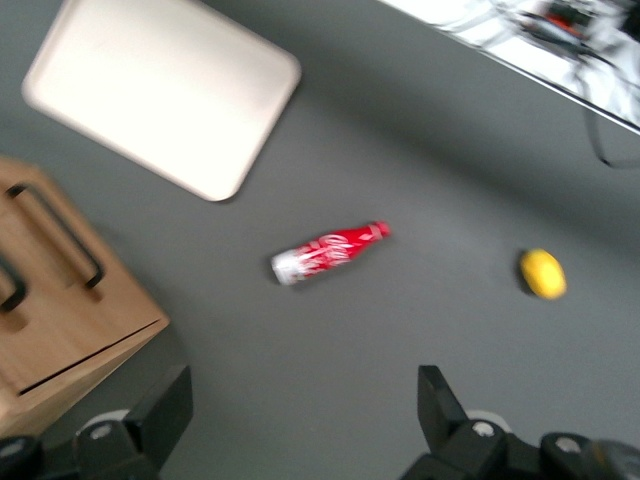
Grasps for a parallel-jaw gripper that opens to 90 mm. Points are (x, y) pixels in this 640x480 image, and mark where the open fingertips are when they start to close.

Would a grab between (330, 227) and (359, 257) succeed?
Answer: Yes

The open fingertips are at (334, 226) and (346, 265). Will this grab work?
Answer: Yes

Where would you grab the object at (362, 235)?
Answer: [[324, 229], [341, 268]]

